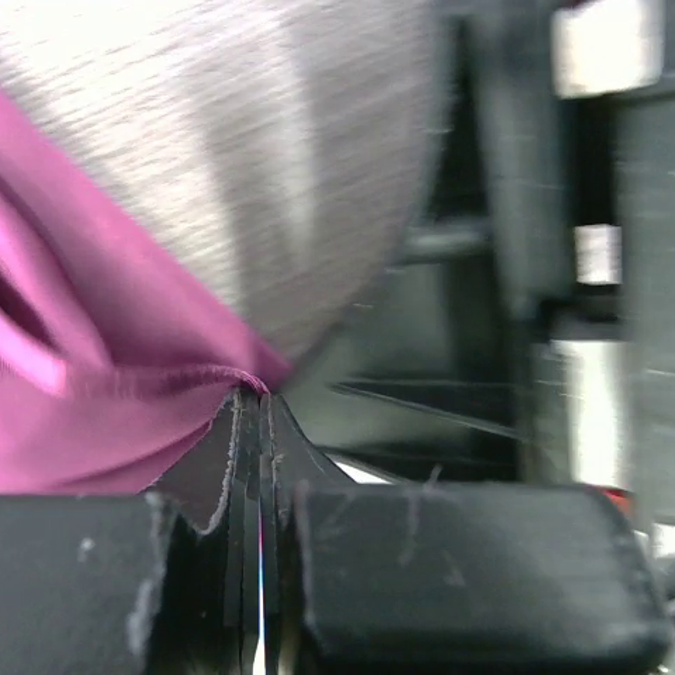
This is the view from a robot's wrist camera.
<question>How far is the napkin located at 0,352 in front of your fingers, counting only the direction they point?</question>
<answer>About 0.4 inches.</answer>
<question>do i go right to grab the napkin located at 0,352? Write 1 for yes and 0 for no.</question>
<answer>0</answer>
